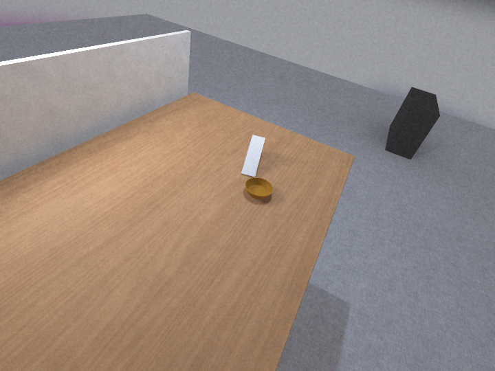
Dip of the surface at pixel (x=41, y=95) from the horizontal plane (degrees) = 90°
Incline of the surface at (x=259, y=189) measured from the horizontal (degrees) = 2°
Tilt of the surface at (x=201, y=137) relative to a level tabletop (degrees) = 0°
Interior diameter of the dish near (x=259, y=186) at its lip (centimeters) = 8 centimeters
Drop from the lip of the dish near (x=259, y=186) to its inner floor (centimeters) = 2 centimeters
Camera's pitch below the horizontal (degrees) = 39°
